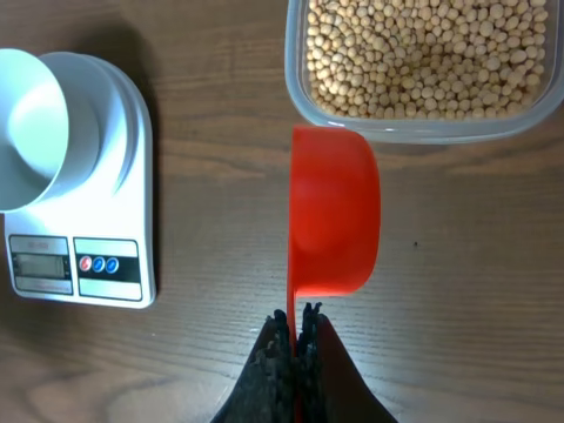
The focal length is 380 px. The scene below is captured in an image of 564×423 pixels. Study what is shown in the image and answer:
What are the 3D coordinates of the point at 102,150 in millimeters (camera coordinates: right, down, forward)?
(-146, -49, 310)

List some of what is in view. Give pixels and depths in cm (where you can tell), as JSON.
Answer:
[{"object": "beans", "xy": [431, 53], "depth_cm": 23.7}, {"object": "red scoop", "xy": [335, 212]}]

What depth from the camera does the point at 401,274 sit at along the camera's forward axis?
11.41 inches

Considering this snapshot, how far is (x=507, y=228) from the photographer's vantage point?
270 mm

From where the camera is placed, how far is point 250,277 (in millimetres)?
321

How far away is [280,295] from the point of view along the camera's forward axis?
315 mm

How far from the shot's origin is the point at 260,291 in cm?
31.9

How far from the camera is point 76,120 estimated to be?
0.276 metres

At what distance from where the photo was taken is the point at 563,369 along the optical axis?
0.864 ft

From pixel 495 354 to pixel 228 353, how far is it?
20.9 cm

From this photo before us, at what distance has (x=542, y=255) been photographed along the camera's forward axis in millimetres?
265

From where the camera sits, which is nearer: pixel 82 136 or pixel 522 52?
pixel 522 52

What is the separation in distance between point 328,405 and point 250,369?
0.020 m

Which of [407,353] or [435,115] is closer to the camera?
[435,115]

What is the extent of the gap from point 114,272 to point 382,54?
27.7cm

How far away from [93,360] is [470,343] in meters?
0.334

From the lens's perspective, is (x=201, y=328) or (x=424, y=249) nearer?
(x=424, y=249)

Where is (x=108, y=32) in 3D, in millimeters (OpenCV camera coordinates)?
(-160, -166, 350)
